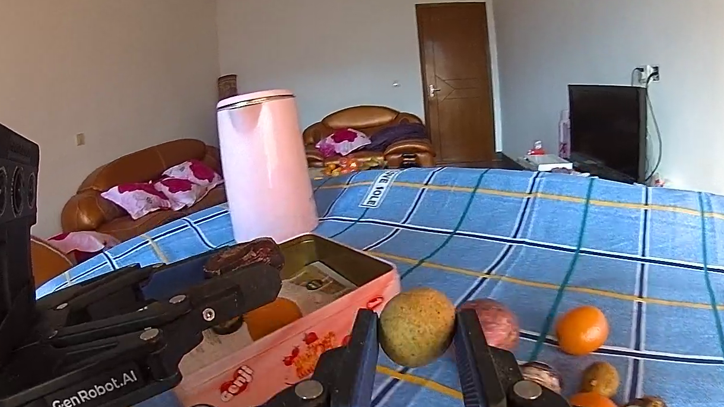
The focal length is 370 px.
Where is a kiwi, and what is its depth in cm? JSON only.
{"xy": [416, 324], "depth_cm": 10.9}
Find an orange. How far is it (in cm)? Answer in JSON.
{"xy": [581, 329], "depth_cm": 23.0}
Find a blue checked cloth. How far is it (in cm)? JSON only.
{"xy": [691, 265], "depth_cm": 31.4}
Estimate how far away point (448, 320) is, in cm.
11.3
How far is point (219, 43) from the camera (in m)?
3.83
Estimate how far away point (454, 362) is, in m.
0.25
